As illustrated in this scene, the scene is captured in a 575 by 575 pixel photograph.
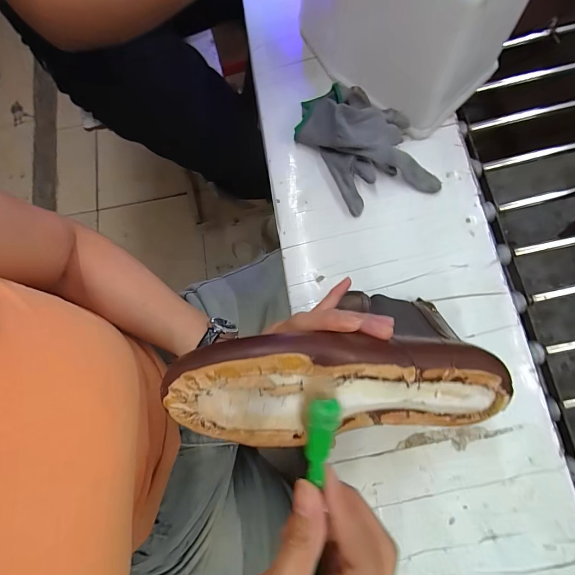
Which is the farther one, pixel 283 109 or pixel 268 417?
pixel 283 109

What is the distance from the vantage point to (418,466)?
33.7 centimetres

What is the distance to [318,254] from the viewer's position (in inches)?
15.54

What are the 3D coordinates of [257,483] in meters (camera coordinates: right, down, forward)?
(-0.042, 0.270, 0.477)

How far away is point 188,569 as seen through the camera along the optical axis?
1.367 ft

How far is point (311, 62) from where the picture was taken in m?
0.465

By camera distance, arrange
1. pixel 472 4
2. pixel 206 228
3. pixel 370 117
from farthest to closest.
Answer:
1. pixel 206 228
2. pixel 370 117
3. pixel 472 4

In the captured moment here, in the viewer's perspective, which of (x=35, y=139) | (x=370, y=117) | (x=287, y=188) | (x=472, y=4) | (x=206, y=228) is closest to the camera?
(x=472, y=4)

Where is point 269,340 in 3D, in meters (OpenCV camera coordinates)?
(-0.010, 0.031, 0.204)

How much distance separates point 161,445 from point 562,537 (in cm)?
37.0

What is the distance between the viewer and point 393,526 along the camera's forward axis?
32.4cm

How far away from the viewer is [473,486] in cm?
32.7

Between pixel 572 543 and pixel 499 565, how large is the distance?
0.221 ft

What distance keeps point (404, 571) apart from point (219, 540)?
22.9 cm

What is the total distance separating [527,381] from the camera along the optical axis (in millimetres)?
340

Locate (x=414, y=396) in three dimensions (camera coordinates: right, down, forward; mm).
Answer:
(84, 73, 231)

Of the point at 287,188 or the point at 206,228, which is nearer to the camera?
the point at 287,188

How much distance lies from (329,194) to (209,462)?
0.325m

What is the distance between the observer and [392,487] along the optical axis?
1.092ft

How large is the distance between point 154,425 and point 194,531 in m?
0.183

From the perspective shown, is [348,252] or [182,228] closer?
[348,252]

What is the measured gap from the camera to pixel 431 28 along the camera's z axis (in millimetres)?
332

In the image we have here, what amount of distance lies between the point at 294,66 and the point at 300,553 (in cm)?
51.5
